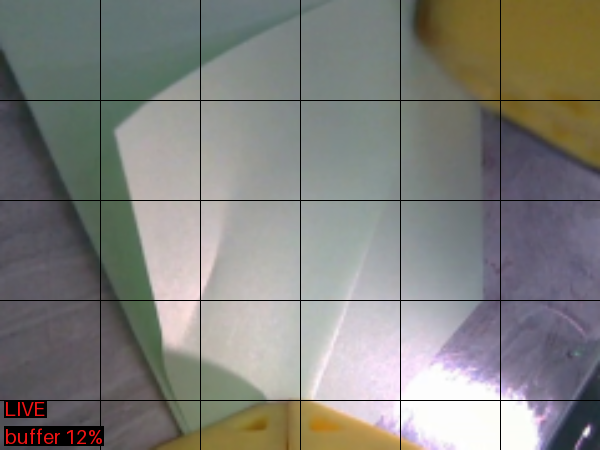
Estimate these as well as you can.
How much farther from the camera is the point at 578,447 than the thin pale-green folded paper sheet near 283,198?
Around 213 mm
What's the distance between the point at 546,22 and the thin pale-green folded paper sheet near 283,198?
Around 50 mm
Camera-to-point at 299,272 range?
Around 87 mm
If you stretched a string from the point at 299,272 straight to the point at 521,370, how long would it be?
Around 153 mm
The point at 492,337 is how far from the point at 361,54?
Around 117 mm
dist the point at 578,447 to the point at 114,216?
Around 332 mm
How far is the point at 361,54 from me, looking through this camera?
Around 87 mm
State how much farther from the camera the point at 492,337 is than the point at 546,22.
Around 87 mm
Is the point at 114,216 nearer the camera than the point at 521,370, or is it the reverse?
The point at 114,216
